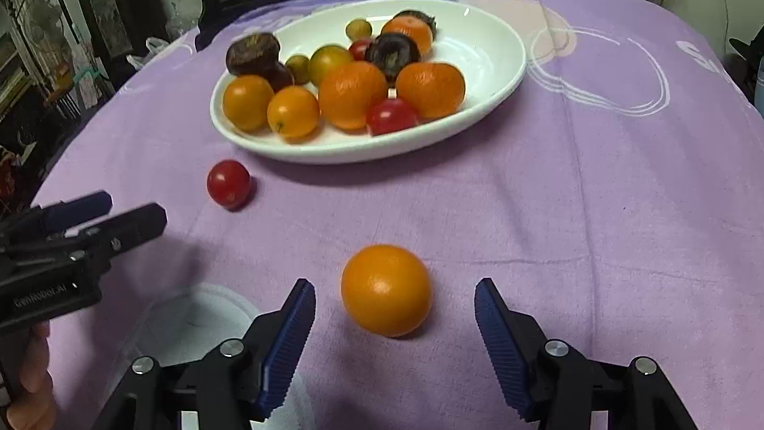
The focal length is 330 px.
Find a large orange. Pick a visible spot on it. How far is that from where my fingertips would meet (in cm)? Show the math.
Where the fingertips would meet: at (398, 292), depth ≈ 12.9 cm
Large orange: at (387, 291), depth ≈ 11.6 cm
Forward = object depth - fingertip depth = 11.6 - 12.9 = -1.3 cm
Right of the fingertips ≈ -0.4 cm
Down from the fingertips ≈ -0.4 cm
Total distance = √(forward² + right² + down²) = √((-1.3)² + (-0.4)² + (-0.4)²) = 1.4 cm
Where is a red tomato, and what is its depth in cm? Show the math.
Location: (392, 115)
Opposite edges: (366, 121), (413, 109)
Size in the image = √((413 - 366)² + (121 - 109)²) = 49 px
Actual size ≈ 2.7 cm
Distance from the camera = focal length × actual size / size in the image = 330 × 2.7 / 49 = 18.2 cm
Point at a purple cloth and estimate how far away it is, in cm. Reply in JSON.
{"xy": [629, 205], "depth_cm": 15.1}
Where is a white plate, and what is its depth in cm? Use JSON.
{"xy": [474, 41], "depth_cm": 26.0}
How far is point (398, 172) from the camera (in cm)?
19.2
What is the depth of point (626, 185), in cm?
15.9
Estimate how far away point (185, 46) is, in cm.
42.9
